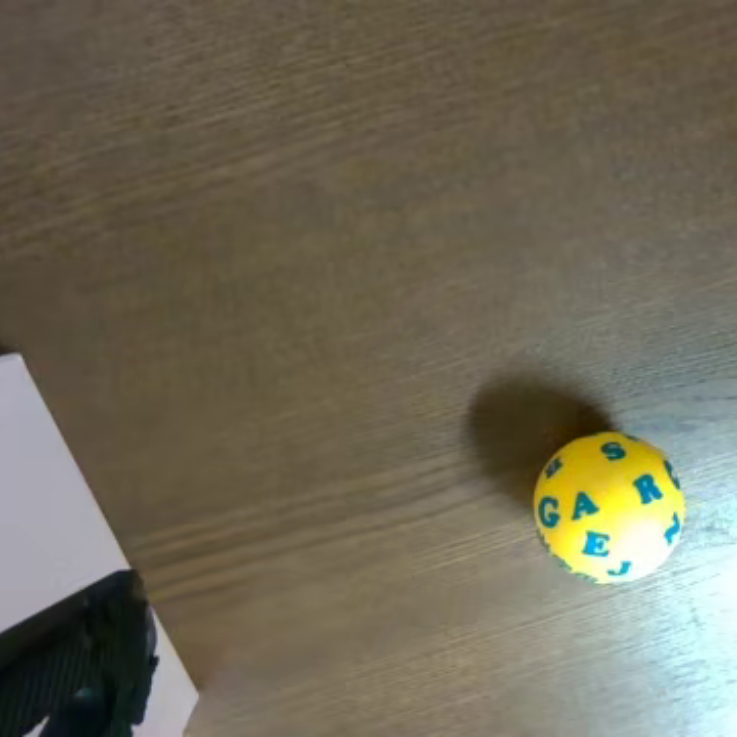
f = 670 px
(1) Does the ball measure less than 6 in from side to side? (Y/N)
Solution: Y.
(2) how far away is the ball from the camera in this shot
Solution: ~10.5 in.
